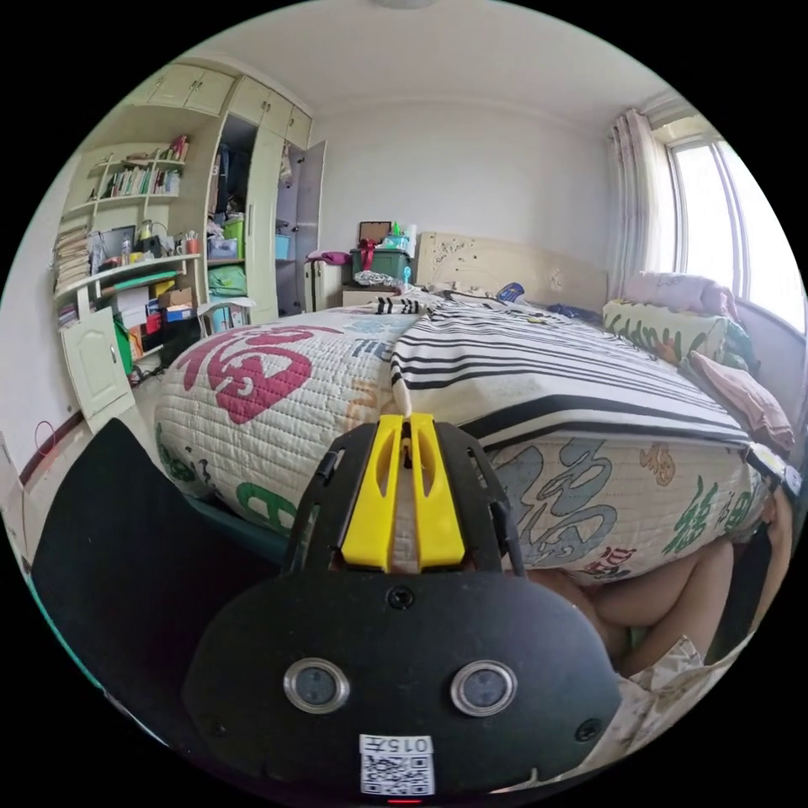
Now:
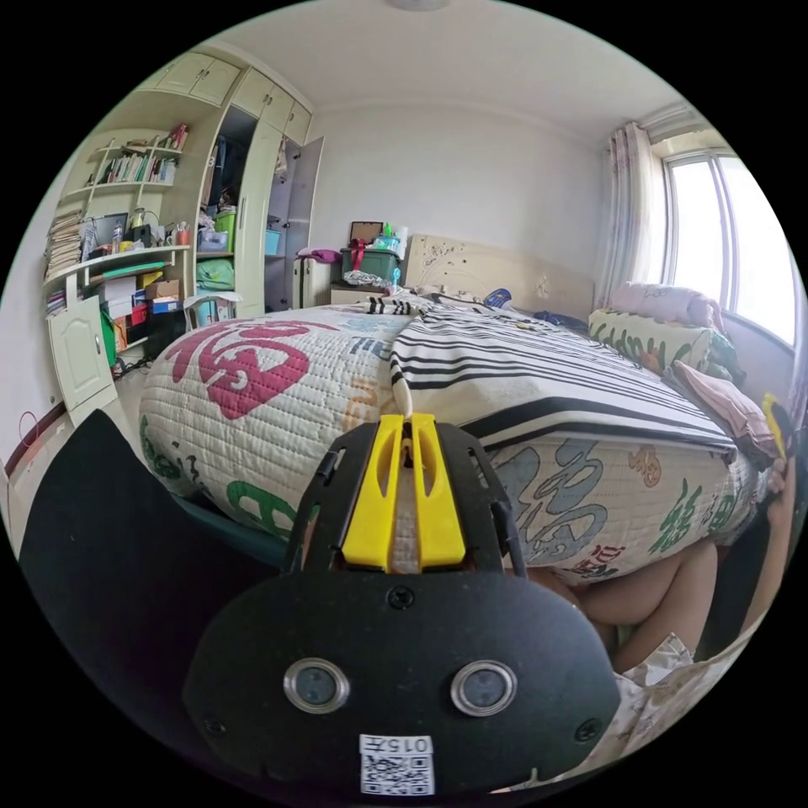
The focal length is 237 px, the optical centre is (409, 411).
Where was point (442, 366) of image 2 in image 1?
[443, 365]
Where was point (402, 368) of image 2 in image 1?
[402, 368]
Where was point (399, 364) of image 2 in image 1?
[399, 364]
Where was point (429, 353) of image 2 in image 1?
[431, 353]
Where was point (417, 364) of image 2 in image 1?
[417, 364]
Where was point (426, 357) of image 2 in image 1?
[427, 356]
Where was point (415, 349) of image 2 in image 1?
[417, 349]
